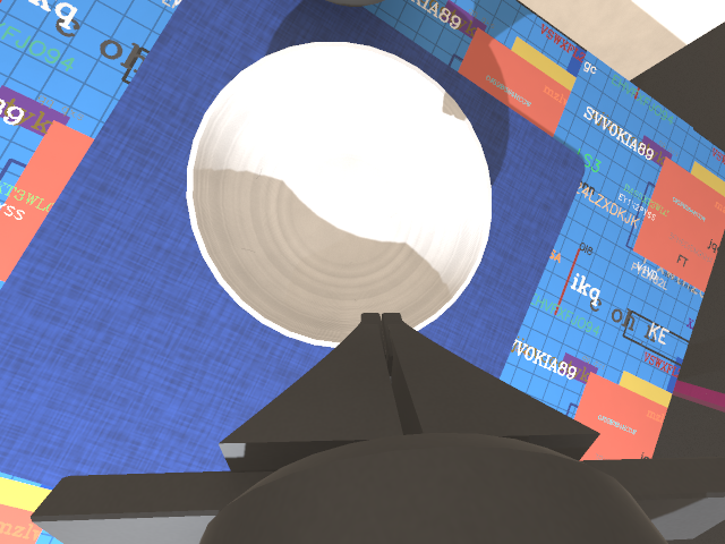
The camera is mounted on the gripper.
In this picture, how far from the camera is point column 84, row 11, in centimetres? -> About 16.5 cm.
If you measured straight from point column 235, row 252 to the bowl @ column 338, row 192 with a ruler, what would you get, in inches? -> About 3.2 in.
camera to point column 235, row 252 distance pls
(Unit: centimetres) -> About 15.3 cm.
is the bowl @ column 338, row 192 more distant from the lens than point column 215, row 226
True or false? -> True.
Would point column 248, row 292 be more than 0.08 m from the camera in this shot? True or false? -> True.
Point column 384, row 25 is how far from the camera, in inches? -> About 7.8 in.
